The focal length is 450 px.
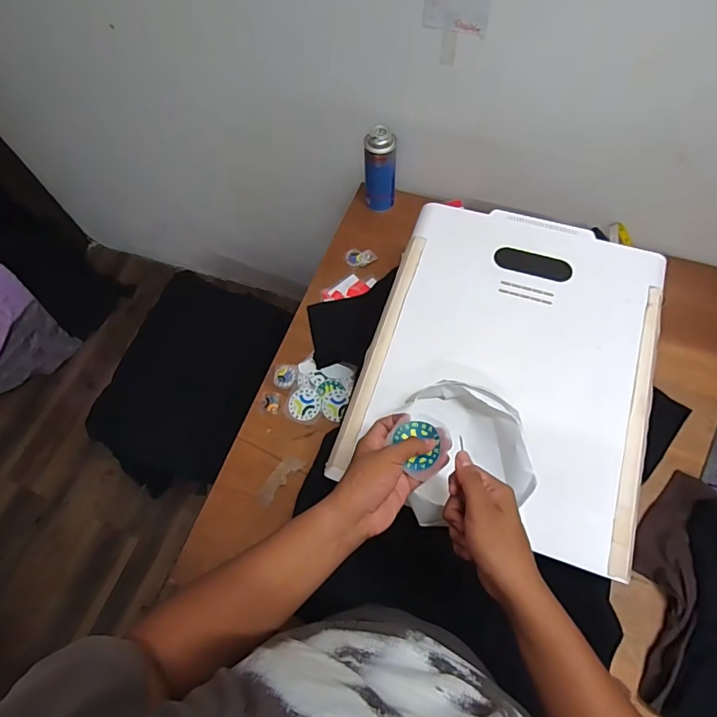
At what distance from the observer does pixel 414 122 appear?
3.099 ft

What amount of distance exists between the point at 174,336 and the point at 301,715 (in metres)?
1.016

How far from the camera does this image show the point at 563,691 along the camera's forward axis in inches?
14.91

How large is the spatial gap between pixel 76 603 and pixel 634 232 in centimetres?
183.5

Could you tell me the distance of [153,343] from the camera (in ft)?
3.644

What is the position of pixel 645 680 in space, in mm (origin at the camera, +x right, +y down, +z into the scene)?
(407, 456, 631)

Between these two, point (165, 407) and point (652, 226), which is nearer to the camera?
point (652, 226)

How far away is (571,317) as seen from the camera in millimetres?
679

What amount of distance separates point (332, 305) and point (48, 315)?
1.604 m

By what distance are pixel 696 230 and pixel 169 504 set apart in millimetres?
1627

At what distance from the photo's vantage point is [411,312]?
2.286ft

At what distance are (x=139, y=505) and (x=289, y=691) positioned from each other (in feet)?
4.762

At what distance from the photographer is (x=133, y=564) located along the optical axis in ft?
4.763

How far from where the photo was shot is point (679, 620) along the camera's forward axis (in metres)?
0.639

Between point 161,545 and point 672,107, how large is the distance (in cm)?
174.8

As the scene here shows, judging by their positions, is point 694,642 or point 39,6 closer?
point 694,642

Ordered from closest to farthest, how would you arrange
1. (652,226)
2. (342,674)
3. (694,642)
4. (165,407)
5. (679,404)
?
(342,674) < (694,642) < (679,404) < (652,226) < (165,407)

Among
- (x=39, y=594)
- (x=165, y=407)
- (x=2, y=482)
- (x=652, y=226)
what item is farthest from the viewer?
(x=2, y=482)

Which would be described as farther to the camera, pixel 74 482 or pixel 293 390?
pixel 74 482

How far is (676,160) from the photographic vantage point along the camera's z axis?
0.791m

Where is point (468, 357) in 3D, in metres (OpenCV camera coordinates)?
(0.168, -0.002, 0.679)

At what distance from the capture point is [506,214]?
774mm

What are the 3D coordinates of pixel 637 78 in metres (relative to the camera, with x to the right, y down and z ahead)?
(0.442, -0.444, 0.705)
